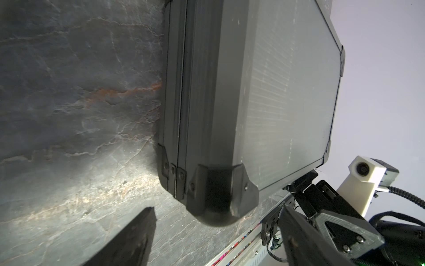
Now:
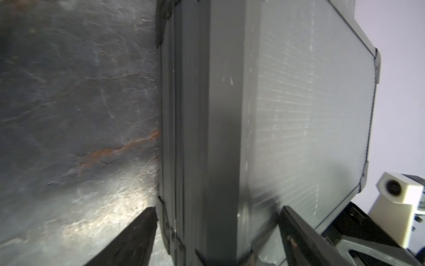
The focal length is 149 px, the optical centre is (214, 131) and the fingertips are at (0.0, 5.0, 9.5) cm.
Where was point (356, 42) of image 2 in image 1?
[328, 35]
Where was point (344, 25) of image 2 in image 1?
[322, 19]
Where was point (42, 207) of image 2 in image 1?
[48, 131]
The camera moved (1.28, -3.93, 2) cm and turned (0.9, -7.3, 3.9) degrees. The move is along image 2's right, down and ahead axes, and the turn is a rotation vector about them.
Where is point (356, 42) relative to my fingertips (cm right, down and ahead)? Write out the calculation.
Match in image 1: (328, 35)
Lens distortion: small
Corrected for the turn = (328, 35) rotated by (-0.9, 7.3, -3.9) degrees = (352, 19)
Parallax in y = 19 - 42 = -23 px
Pixels from centre = 19 - 131 = -112 px
Depth = (focal length * move down - pixels from centre * move ahead) / parallax = (149 * (-3.93) - (-112) * 2) / (-23) = (-585.57 - (-224)) / (-23) = -361.57 / (-23) = 15.7 cm
Right of the camera: about 15.0 cm
Down from the camera: about -8.8 cm
Offset = (right, down, depth) - fingertips = (15.0, -8.8, 15.7) - (0.0, 5.0, 9.5) = (15.0, -13.8, 6.2) cm
Between the fingers? no
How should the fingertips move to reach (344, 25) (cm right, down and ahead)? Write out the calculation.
Match in image 1: (322, 19)
Lens distortion: small, but non-square pixels can throw off triangulation
Estimated depth: about 12.9 cm
Right of the camera: about 11.3 cm
Down from the camera: about -8.6 cm
Offset = (right, down, depth) - fingertips = (11.3, -8.6, 12.9) - (0.0, 5.0, 9.5) = (11.3, -13.6, 3.4) cm
Between the fingers? no
